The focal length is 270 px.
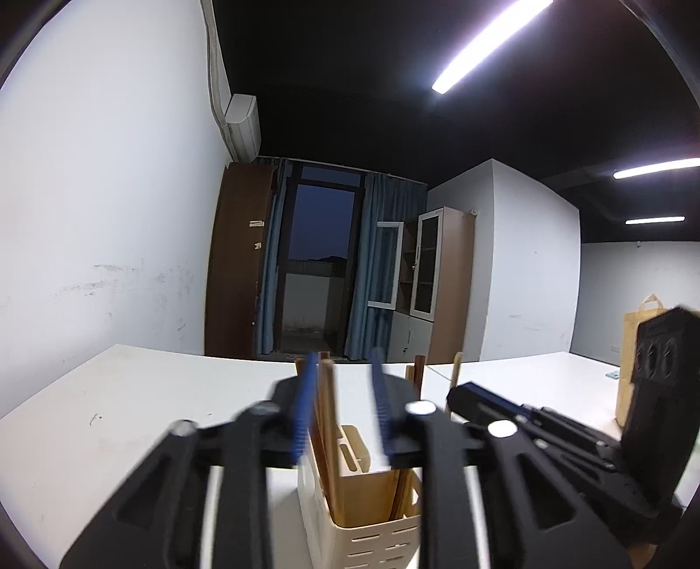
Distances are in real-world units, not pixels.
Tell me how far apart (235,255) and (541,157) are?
3090 millimetres

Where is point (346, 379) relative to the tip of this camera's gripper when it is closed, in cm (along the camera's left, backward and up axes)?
(0.0, -63.4, -21.7)

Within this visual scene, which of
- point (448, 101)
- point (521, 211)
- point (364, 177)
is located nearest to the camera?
point (448, 101)

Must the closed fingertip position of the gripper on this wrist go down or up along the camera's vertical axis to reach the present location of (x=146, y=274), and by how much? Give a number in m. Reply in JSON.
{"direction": "up", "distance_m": 0.123}

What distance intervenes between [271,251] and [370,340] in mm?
1532

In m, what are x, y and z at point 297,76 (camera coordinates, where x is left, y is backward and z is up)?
(0.390, -1.613, 1.747)

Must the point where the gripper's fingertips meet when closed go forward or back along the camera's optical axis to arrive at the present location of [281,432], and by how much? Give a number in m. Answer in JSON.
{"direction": "back", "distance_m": 0.061}

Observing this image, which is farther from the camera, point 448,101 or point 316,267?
point 316,267

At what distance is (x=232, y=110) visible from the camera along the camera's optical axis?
155.0 centimetres

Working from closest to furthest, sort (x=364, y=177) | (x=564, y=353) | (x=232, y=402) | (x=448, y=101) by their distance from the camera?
(x=232, y=402), (x=564, y=353), (x=448, y=101), (x=364, y=177)

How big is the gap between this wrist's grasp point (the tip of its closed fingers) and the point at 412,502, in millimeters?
129

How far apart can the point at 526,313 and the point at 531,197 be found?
1.127 meters

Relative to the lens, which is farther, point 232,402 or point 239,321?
point 239,321

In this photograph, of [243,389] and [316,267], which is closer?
[243,389]

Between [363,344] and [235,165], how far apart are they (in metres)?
2.317

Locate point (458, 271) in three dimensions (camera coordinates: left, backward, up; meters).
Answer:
(-0.979, -2.201, 0.199)

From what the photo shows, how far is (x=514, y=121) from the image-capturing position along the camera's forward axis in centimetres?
163.9

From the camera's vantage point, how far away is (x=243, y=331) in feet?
6.774

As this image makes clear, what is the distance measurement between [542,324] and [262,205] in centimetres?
279.6

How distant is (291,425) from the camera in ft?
0.234

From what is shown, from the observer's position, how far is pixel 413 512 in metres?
0.147

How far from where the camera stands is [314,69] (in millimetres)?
1541

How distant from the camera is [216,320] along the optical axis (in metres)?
2.012

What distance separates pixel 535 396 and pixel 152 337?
1.585m

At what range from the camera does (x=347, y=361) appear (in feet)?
9.861

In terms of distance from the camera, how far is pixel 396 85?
1653 mm

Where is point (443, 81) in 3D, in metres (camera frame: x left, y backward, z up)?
(-0.632, -1.253, 1.375)
